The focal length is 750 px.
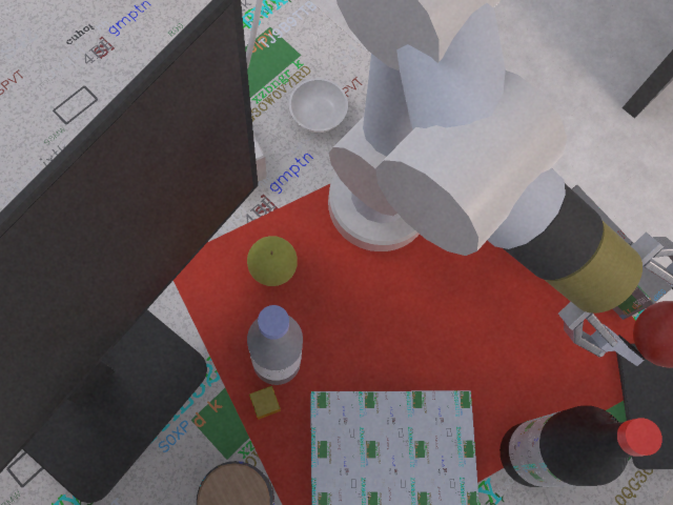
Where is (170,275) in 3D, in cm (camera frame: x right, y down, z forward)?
(-18.2, 2.5, 81.8)

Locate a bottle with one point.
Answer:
[274,345]

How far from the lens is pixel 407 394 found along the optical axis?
91.1 cm

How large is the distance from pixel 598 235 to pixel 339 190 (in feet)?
1.334

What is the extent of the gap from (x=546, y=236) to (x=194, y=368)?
0.484 meters

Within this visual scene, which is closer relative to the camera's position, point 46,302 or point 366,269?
point 46,302

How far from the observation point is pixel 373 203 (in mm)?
857

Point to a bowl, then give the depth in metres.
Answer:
(318, 104), 1.044 metres

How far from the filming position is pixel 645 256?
2.209 feet

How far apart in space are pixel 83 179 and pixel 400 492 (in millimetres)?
547

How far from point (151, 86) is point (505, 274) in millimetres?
604

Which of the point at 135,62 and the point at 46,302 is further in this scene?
the point at 135,62

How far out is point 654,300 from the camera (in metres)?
0.901

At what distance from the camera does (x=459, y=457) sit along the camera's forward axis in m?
0.893

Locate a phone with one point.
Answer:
(659, 406)

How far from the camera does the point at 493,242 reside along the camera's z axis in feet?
2.082

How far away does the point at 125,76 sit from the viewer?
1044 millimetres

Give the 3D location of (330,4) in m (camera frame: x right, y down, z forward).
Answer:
(-0.017, -0.687, 2.088)

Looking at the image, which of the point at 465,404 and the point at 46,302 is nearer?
the point at 46,302

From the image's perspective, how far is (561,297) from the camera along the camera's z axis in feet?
3.231
